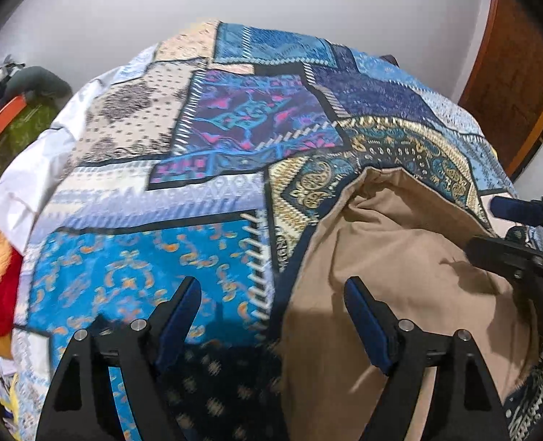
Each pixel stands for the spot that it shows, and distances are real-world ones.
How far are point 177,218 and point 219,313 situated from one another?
8.9 cm

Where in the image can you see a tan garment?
[399,264]

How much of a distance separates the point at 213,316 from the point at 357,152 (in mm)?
188

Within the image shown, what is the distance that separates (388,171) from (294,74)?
322 millimetres

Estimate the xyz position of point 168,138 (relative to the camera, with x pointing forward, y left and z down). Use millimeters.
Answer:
(251, 131, -105)

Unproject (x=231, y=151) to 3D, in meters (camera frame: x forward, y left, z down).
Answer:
(0.219, 0.041, -0.071)

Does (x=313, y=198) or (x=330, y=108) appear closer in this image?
(x=313, y=198)

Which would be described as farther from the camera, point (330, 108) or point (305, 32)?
point (305, 32)

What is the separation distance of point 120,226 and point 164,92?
0.241 metres

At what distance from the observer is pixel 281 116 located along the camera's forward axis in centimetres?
25.1

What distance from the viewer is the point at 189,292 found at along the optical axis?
96 millimetres

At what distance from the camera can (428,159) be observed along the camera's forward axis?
178mm

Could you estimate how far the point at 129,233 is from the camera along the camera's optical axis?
0.609 feet

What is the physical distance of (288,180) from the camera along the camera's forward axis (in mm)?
183

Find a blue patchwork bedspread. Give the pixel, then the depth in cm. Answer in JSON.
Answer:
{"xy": [206, 108], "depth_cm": 29.3}

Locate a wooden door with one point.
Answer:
[515, 79]

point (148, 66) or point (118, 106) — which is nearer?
point (118, 106)

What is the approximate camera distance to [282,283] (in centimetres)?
17.2

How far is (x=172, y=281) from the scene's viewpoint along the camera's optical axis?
0.590 feet

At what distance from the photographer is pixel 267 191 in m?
0.183
